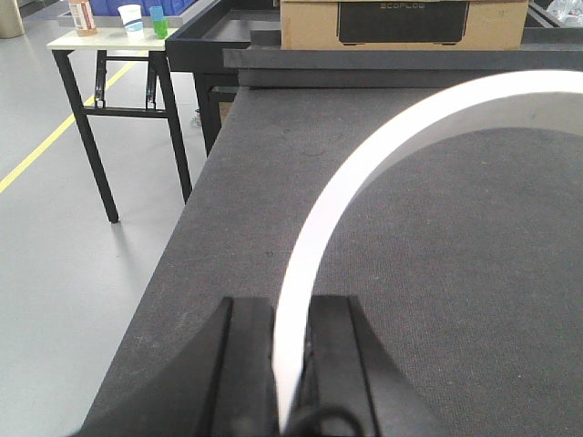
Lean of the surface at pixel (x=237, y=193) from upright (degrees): 90
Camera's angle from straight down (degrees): 54
